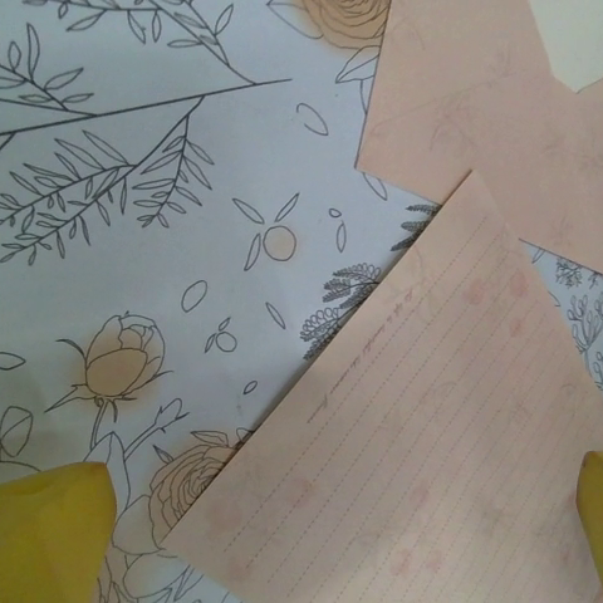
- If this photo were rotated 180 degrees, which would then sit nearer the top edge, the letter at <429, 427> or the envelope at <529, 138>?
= the letter
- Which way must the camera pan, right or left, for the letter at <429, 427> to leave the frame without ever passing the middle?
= left
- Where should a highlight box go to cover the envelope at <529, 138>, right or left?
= right
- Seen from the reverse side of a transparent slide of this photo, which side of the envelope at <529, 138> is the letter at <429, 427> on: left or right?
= right
